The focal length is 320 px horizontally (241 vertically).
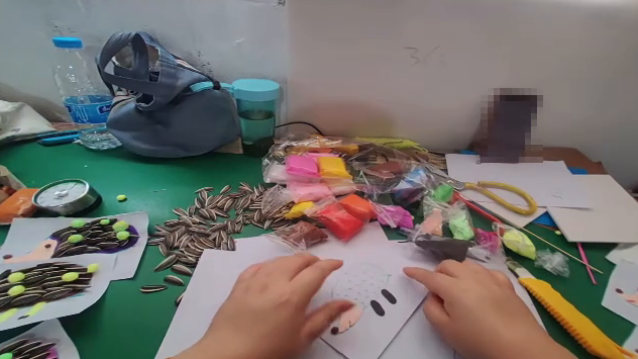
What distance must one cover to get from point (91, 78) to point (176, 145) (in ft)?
0.606

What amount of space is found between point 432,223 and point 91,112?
57.4 cm

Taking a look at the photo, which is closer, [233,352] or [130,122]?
[233,352]

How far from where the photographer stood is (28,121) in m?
0.591

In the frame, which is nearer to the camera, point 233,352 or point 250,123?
point 233,352

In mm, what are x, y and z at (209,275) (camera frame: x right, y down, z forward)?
(-120, 140, 389)

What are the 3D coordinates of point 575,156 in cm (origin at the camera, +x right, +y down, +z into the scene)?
(52.0, -6.1, 60.4)

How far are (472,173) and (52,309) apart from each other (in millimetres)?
598

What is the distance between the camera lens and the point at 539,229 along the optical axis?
1.564ft

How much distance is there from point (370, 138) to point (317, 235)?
30.6 cm

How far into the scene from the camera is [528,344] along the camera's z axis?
0.254m

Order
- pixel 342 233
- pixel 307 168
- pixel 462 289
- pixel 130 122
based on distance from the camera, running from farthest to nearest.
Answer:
pixel 130 122 → pixel 307 168 → pixel 342 233 → pixel 462 289

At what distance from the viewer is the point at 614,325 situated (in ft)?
1.187

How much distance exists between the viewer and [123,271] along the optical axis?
39.8 cm

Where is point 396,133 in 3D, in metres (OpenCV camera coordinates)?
(0.156, -0.122, 0.622)

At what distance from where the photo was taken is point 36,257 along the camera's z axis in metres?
0.411

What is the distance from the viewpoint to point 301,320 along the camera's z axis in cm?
29.1

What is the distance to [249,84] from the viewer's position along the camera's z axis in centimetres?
49.1

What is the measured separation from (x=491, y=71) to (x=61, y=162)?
28.66 inches

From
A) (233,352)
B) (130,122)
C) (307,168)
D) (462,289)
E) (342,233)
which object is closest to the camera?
(233,352)

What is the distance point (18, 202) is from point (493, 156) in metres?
0.730

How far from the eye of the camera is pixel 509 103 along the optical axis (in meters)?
0.517
